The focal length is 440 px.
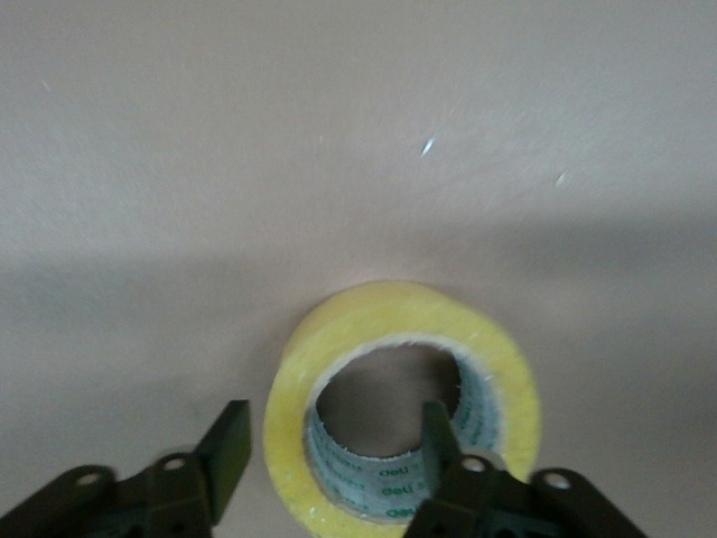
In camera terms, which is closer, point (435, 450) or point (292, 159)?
point (435, 450)

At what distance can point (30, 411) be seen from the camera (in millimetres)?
200

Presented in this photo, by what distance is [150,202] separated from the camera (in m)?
0.20

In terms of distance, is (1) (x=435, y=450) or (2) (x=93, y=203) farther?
(2) (x=93, y=203)

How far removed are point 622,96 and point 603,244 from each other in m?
0.07

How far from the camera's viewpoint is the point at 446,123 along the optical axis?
205 millimetres

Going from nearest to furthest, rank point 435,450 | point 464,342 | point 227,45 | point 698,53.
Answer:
point 435,450 → point 464,342 → point 227,45 → point 698,53

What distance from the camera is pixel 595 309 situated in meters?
0.22

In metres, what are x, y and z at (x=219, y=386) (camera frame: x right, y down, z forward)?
(-0.068, 0.054, 0.207)

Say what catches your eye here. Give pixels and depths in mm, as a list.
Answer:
- tape [336, 337]: 161 mm

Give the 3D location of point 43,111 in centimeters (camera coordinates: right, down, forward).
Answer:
(-13.8, -7.0, 18.6)

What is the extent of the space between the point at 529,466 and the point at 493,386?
0.04 meters

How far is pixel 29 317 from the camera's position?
0.641 ft

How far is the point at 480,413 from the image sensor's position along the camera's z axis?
0.19 meters

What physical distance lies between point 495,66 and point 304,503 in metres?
0.21

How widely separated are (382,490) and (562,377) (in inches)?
4.33

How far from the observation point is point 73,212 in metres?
0.19

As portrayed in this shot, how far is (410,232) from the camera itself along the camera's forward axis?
20.9 centimetres
